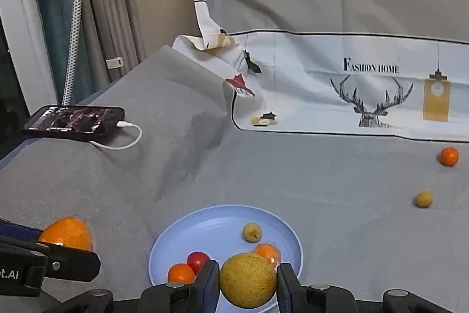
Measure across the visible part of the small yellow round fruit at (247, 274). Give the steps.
Physical size ≈ 2.1 cm
Endpoints: (247, 252), (247, 308)
Size in the image = 308 − 252 = 56 px
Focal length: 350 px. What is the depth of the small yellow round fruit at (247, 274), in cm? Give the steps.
Distance = focal length × physical size / size in the image = 350 × 2.1 / 56 = 13.1 cm
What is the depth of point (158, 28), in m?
1.10
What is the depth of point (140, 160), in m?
0.51
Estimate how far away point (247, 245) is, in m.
0.48
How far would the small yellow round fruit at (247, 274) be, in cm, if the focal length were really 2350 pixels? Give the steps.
Distance = focal length × physical size / size in the image = 2350 × 2.1 / 56 = 88.1 cm
